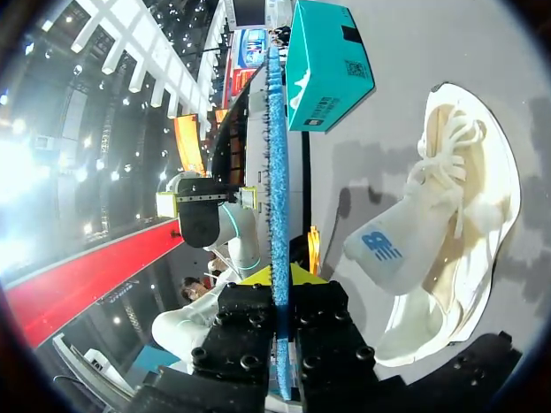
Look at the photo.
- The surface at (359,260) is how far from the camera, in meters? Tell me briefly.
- Estimated at 0.11 meters.
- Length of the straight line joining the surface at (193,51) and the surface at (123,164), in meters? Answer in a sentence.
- They're about 5.77 meters apart.
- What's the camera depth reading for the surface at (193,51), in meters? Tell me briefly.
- About 5.44 meters from the camera.
